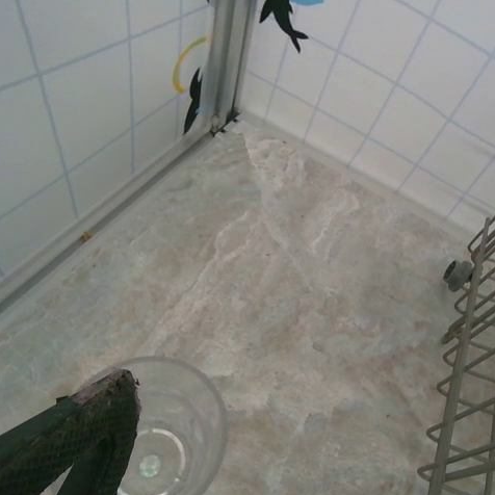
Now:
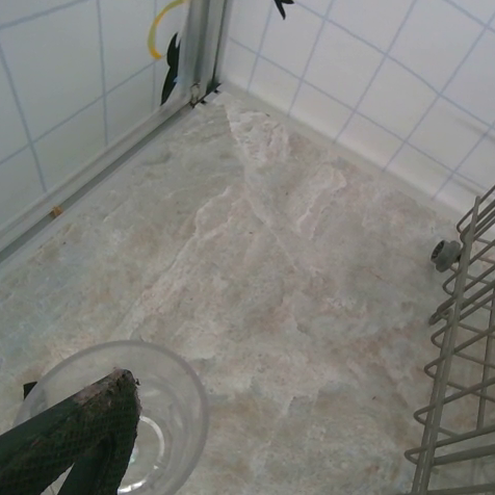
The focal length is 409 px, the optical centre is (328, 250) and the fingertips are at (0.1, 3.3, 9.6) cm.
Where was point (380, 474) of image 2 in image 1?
[394, 492]
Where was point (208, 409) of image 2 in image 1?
[227, 424]
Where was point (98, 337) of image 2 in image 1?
[124, 354]
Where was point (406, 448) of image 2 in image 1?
[419, 466]
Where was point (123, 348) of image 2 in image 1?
[146, 364]
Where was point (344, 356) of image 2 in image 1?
[358, 374]
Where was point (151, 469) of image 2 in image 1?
[172, 482]
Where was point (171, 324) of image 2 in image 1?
[192, 343]
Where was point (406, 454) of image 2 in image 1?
[419, 472]
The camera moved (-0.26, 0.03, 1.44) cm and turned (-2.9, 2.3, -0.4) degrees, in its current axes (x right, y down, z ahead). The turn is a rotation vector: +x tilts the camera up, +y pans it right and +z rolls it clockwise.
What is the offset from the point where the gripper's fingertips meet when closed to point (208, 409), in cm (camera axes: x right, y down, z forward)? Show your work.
Same point in image 1: (227, 424)
Lens distortion: small, but the shift is too small to rely on once the turn is undone
Depth by eye ≈ 22.5 cm
Right of the camera = (x - centre x) × depth / focal length = (208 - 328) × 22.5 / 409 = -6.6 cm
Down from the camera = (y - centre y) × depth / focal length = (409 - 250) × 22.5 / 409 = 8.7 cm
Offset = (right, down, depth) - fingertips = (-6.6, 8.7, 22.5) - (0.1, 3.3, 9.6) = (-6.7, 5.4, 12.9) cm
Between the fingers? no
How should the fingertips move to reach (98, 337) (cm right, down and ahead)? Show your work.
Same point in image 1: (124, 354)
Lens distortion: small
Without the rotation = (124, 354) rotated by (2.9, -2.3, 0.4) degrees = (105, 333)
Shift in x = 105 - 98 = 7 px, too small to triangulate
Depth by eye ≈ 29.2 cm
Right of the camera ≈ -16.6 cm
Down from the camera ≈ 6.3 cm
Offset = (right, down, depth) - fingertips = (-16.6, 6.3, 29.2) - (0.1, 3.3, 9.6) = (-16.7, 3.0, 19.6) cm
Between the fingers? no
